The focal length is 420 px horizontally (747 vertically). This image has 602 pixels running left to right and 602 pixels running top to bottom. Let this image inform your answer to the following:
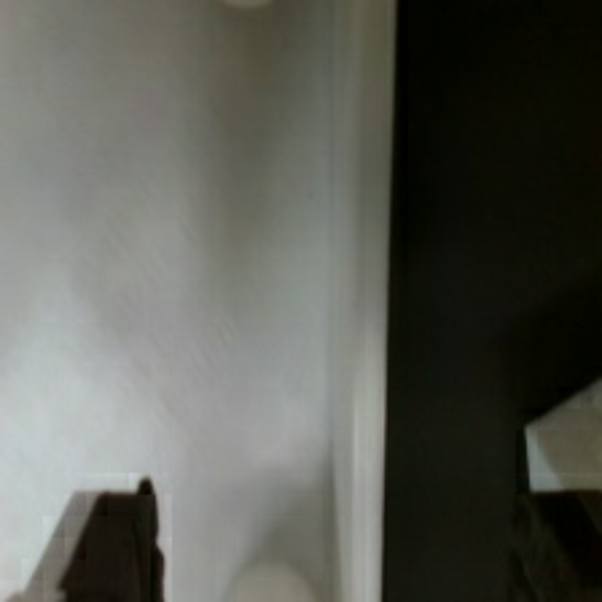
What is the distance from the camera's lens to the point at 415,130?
0.10m

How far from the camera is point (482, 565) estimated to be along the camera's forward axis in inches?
5.27

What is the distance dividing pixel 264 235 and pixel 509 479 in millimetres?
85

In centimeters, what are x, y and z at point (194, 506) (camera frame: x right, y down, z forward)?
(-3.0, 3.2, 11.5)

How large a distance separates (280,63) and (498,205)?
6.0cm

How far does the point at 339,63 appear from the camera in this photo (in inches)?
3.93

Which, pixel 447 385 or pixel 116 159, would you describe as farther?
pixel 447 385

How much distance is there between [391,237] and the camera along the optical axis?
11.0 centimetres

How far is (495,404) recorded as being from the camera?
0.12m

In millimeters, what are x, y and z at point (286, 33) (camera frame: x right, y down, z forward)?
(-4, -34, 97)

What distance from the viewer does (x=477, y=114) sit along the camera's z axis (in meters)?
0.11

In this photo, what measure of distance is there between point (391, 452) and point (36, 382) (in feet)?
0.31

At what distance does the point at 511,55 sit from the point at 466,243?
0.091ft

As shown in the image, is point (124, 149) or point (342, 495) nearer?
point (124, 149)

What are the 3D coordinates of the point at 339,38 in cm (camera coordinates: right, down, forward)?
(0.8, -3.4, 9.9)

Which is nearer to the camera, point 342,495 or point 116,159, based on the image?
point 116,159

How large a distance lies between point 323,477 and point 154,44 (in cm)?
7.5

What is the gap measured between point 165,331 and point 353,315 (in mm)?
48

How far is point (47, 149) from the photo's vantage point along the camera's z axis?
0.10 meters

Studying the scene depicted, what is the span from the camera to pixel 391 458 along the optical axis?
123 mm

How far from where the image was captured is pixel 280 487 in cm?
11.7
